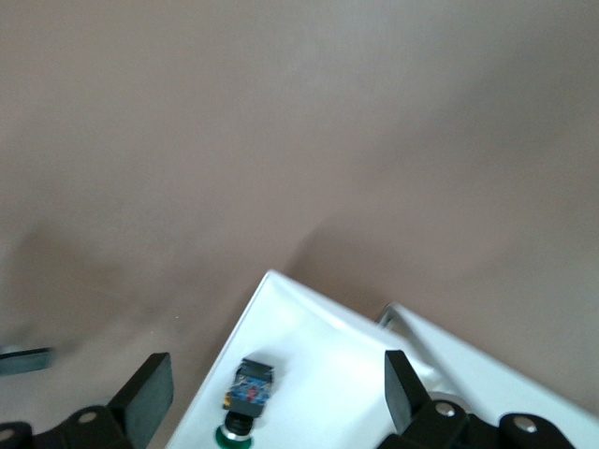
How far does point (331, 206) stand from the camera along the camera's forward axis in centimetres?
41.3

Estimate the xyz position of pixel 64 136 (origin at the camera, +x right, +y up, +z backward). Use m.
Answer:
(-0.253, 0.096, -0.382)

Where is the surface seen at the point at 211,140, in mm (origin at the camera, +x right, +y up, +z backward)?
(-97, 92, -392)

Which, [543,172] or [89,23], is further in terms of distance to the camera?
[543,172]

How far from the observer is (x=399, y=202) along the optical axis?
418mm

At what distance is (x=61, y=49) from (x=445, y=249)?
1.544 feet

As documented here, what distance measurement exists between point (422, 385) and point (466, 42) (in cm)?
39.5

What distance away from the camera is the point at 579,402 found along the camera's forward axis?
0.487 m

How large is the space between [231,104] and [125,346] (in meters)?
0.309

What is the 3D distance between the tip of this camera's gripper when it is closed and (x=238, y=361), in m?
0.207

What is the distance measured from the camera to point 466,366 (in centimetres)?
44.4

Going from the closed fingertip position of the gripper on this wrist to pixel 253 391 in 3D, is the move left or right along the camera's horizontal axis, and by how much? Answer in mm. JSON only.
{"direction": "left", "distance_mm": 33}

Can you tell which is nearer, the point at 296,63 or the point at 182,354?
the point at 296,63

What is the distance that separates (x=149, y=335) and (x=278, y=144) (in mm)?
271

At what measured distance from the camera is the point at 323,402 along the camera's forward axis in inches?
14.41

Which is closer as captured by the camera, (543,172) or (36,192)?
(36,192)

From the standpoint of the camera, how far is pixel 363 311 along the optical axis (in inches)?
17.30

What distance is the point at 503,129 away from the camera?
0.410 meters

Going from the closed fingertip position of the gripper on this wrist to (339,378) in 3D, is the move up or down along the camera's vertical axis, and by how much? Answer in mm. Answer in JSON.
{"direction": "down", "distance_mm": 93}

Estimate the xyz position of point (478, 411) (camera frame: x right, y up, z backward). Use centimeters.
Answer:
(13.9, -14.6, -28.2)

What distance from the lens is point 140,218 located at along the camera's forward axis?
0.403m

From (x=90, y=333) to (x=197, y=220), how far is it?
0.188m

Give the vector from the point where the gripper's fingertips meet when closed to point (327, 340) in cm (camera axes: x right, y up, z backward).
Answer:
(3.5, -5.1, -18.8)

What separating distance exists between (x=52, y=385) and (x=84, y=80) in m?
0.357

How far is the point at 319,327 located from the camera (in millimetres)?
348
